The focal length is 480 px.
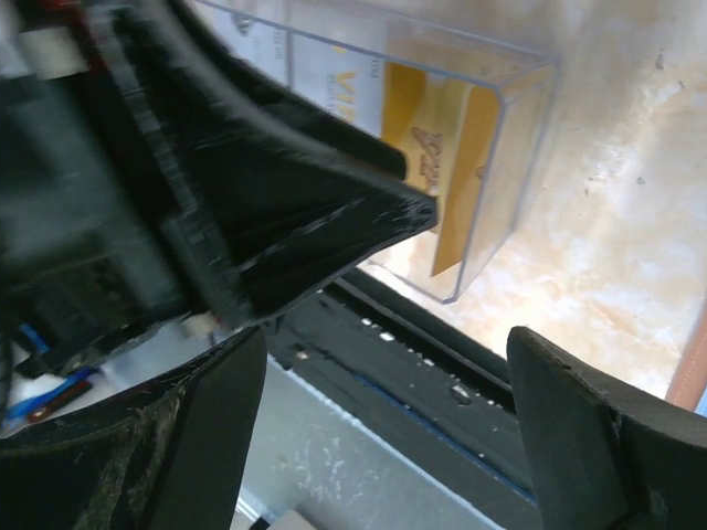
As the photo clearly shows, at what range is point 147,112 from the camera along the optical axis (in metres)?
0.113

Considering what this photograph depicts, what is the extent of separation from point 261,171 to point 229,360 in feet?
0.183

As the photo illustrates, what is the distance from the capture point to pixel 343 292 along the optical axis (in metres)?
0.357

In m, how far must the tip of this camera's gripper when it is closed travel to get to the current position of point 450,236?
0.074

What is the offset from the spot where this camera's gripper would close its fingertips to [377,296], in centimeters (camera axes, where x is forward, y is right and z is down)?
(18.6, 0.7, 0.1)

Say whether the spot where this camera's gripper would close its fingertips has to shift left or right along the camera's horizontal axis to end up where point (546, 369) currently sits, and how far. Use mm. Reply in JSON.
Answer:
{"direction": "right", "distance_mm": 35}

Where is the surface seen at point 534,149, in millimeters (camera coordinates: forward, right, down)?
(209, 82, -52)

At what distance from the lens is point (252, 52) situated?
28.9cm

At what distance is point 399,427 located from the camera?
376 mm

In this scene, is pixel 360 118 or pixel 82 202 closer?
pixel 82 202

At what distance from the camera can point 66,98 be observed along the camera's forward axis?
0.113m

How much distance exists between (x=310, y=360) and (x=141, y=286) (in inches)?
10.95

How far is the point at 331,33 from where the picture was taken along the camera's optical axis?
0.817 ft

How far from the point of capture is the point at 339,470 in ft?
1.583

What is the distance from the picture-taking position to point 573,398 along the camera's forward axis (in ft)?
0.300

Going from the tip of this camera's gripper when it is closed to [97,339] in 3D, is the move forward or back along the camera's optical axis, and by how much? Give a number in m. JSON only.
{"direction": "forward", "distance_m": 0.020}

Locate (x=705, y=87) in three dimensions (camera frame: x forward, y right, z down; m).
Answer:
(0.160, 0.127, -0.064)

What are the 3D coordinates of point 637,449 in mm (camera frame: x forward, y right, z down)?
(67, 43, 28)

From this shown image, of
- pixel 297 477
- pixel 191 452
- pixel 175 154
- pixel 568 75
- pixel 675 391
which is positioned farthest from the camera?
pixel 297 477

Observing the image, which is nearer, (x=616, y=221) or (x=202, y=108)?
(x=202, y=108)

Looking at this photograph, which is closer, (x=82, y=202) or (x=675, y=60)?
(x=82, y=202)

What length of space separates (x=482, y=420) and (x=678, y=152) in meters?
0.212

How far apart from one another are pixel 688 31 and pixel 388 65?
115 mm

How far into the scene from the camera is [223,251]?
0.141m

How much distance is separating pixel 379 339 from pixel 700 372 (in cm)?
20.1

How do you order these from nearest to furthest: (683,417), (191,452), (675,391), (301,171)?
(683,417), (191,452), (301,171), (675,391)

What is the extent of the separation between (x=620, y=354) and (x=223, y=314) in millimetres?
195
